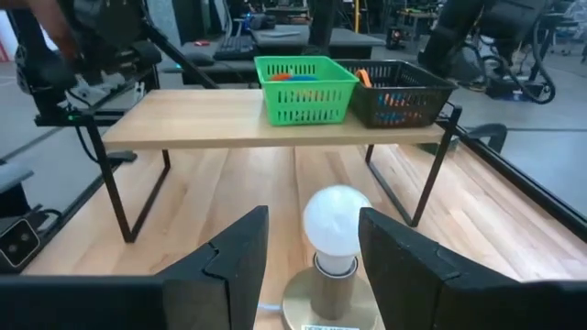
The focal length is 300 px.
alignment offset from the gripper's centerline to the lamp at 328,299 (centimeters; use signs: + is right and up): [2, -15]
gripper advance needed to reach the lamp at 328,299 (centimeters): 12
